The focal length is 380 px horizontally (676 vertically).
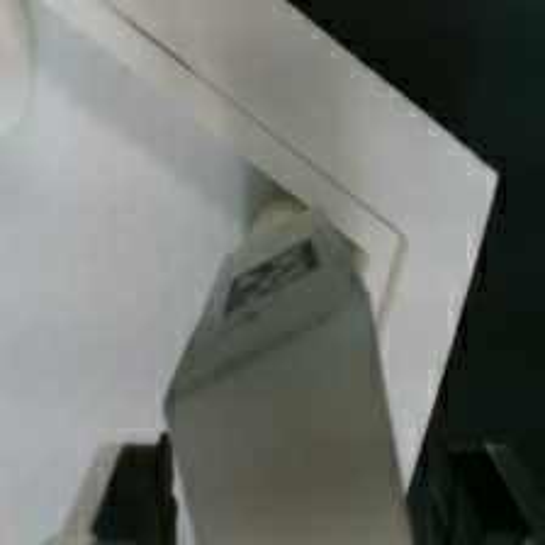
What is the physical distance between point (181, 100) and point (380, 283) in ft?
0.22

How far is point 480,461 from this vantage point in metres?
0.07

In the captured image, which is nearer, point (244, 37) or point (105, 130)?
point (244, 37)

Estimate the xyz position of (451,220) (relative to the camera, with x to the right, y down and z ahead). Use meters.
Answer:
(0.052, -0.008, 0.114)

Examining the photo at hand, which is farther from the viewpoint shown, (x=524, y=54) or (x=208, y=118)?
(x=524, y=54)

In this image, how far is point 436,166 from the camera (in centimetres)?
11.2

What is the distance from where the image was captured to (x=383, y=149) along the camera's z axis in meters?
0.11

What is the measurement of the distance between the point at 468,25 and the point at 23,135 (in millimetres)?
158

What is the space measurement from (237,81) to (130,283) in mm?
64

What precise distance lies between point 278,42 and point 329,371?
2.73 inches

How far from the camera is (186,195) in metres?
0.14

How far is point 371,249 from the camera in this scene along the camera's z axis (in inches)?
4.52

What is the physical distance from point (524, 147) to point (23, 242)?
0.600ft

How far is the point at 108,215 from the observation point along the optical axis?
14.0cm

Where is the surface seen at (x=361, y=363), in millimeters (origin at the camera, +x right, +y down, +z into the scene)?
(12, 8, 54)

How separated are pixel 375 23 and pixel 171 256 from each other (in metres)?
0.09

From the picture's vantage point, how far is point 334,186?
0.11 meters

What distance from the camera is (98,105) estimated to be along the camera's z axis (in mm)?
136

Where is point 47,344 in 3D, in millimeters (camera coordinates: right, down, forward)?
(-87, 16, 146)

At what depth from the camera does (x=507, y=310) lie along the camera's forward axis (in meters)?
0.14

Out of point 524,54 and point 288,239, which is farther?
point 524,54
